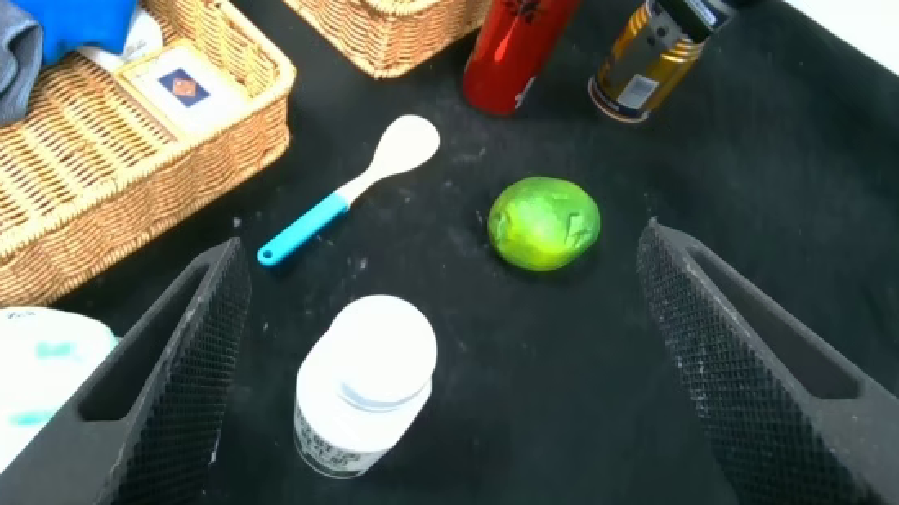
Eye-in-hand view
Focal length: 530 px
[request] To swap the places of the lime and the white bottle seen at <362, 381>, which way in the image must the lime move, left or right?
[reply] left
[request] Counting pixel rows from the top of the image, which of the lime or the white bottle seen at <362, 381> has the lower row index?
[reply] the lime
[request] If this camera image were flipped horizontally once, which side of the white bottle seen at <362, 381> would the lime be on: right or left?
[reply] left
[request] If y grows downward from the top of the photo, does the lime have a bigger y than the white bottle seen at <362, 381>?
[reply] no
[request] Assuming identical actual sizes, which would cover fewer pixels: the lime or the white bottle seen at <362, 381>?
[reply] the lime
